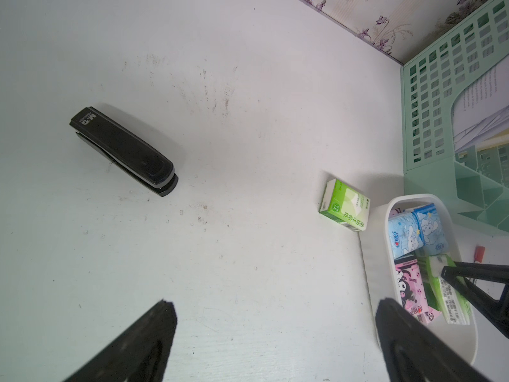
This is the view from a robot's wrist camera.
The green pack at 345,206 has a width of 5.4cm.
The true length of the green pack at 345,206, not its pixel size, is 7.7cm.
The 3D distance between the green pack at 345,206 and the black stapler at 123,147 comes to 28.6cm.
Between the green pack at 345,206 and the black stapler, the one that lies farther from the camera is the green pack.
